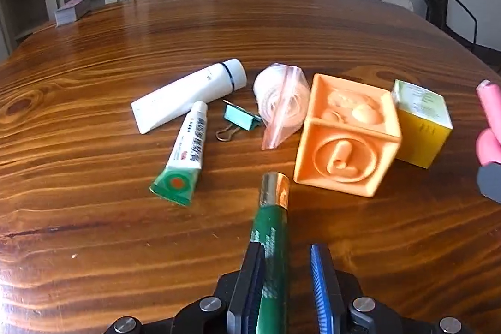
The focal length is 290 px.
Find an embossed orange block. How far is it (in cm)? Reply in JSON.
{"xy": [351, 136], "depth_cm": 15.5}
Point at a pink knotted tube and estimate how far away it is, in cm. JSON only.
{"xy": [497, 144], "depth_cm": 13.4}
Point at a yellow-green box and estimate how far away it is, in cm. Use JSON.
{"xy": [423, 115], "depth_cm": 18.2}
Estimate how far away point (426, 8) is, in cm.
184.8
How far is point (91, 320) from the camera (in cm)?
10.8
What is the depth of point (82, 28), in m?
0.365
